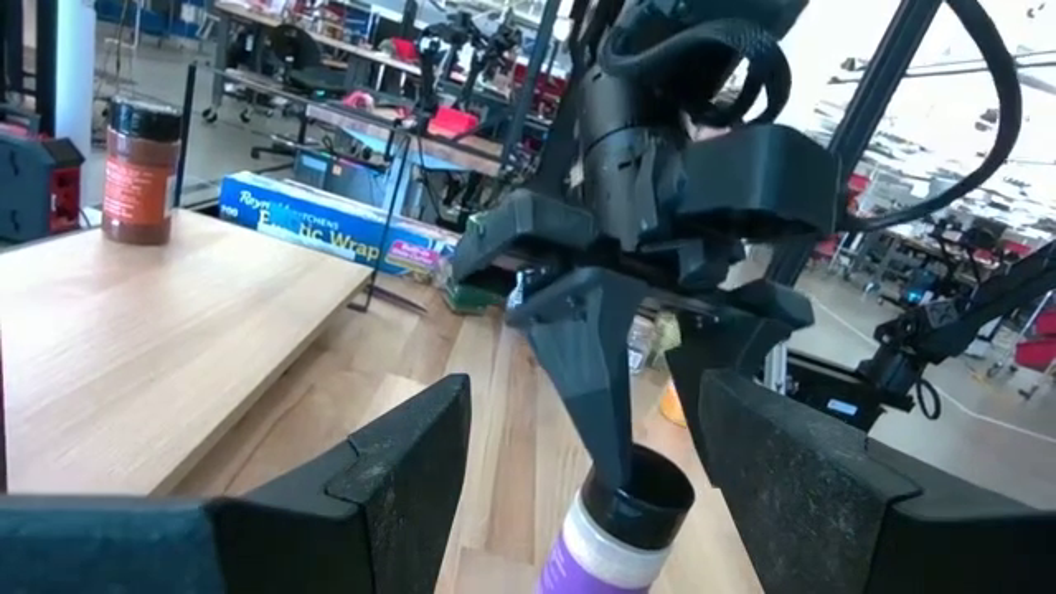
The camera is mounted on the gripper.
<question>longest dimension the brown jar @ (144, 122)
Tell me briefly.</question>
<answer>About 10.7 cm, I think.</answer>
<question>What's the distance to the brown jar @ (144, 122) from the camera position? Tell me briefly.</question>
<answer>Looks like 37.9 cm.</answer>
